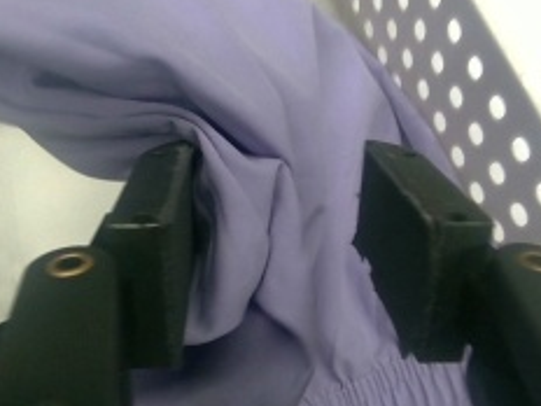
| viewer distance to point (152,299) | 3.2 inches |
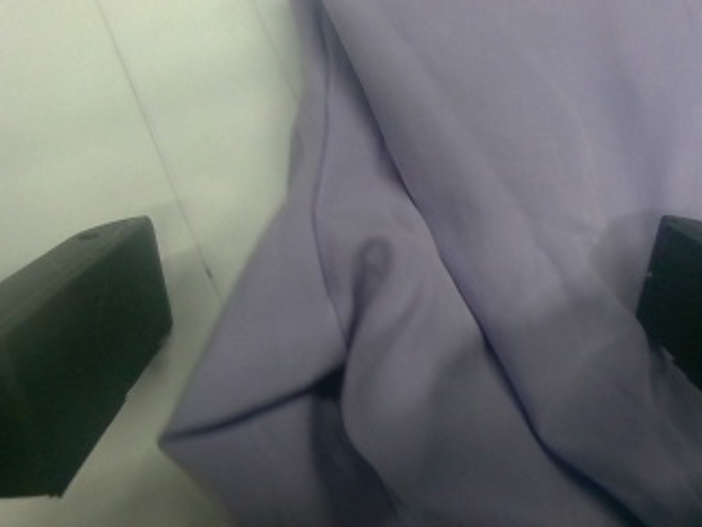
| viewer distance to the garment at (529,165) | 3.4 inches |
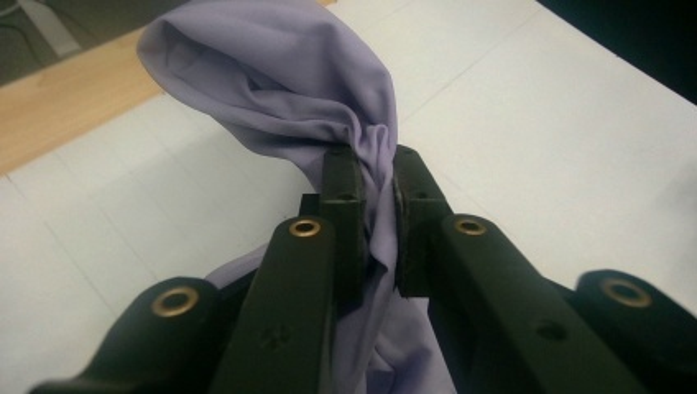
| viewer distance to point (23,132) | 11.0 inches |
